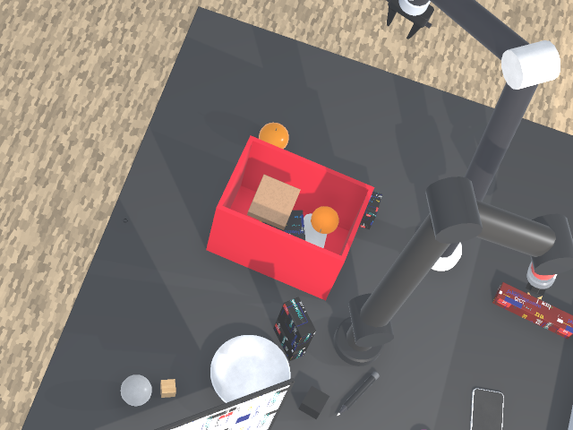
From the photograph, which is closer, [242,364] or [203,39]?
[242,364]

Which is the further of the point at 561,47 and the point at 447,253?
the point at 561,47

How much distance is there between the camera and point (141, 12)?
398.6 cm

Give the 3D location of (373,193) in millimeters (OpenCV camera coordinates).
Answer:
(206, -50, 2935)

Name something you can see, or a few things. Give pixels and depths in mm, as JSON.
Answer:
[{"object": "box", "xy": [273, 202], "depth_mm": 2771}, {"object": "ball", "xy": [136, 390], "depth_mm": 2640}]

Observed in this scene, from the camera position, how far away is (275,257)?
2.783m

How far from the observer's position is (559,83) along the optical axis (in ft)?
13.525

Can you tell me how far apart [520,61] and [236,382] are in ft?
3.156

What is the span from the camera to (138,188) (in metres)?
2.924

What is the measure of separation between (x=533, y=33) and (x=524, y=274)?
1.451m

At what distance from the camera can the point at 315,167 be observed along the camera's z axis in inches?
109.23

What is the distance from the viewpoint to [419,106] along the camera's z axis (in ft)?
10.340

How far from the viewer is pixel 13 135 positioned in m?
3.719

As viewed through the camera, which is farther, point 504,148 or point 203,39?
point 203,39

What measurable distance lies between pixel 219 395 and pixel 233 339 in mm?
134

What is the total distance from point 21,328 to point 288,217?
1.061m

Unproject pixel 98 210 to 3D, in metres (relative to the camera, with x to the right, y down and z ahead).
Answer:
(-0.551, -0.012, 3.654)

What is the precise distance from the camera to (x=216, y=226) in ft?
9.058
